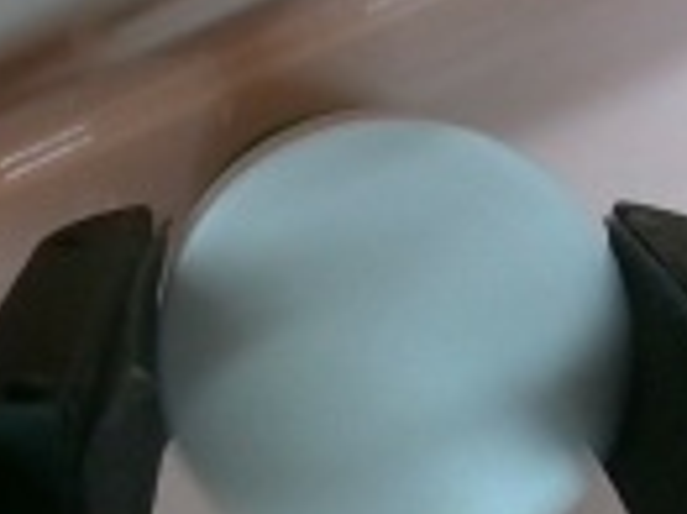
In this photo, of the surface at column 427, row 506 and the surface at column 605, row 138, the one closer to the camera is the surface at column 427, row 506.
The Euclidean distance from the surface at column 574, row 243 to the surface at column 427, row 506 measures 2.4 centimetres.
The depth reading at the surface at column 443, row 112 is 15.6 centimetres.
